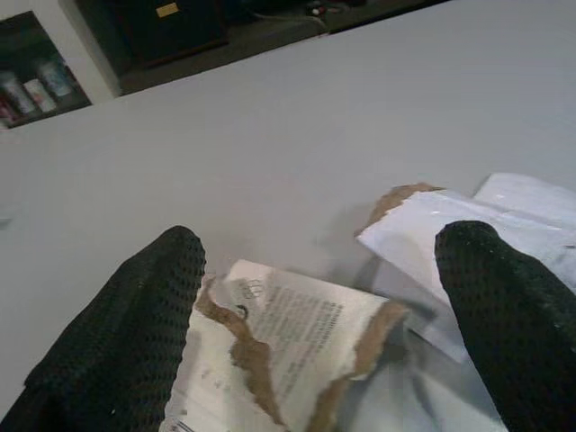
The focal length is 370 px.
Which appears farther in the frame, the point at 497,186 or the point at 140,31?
the point at 140,31

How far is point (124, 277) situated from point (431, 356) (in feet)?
0.384

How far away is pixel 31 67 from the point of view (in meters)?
0.901

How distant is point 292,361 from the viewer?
0.126m

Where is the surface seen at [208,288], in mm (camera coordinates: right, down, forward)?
(-37, 32, 165)

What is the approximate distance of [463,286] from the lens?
86mm

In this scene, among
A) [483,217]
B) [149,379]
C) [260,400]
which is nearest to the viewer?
[149,379]

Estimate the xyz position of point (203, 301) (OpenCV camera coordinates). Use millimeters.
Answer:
(-38, 37, 158)

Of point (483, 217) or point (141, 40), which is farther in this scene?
point (141, 40)

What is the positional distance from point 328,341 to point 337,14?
3.018ft

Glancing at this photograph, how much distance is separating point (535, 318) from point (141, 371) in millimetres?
69

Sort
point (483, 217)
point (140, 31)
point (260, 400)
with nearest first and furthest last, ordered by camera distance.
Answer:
point (260, 400) < point (483, 217) < point (140, 31)

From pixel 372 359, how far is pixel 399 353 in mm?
28

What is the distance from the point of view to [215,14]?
0.847 m

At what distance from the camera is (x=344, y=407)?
0.439 feet

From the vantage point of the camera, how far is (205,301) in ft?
0.519

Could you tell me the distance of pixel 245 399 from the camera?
0.121 meters

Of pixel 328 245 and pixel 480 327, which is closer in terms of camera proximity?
pixel 480 327

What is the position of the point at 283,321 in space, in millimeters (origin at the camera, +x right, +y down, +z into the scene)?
(-3, 40, 140)

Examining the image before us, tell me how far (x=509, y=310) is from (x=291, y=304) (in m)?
0.089

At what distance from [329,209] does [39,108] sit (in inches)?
40.84

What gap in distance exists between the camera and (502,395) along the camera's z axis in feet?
0.234

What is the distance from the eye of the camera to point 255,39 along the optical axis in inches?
34.48
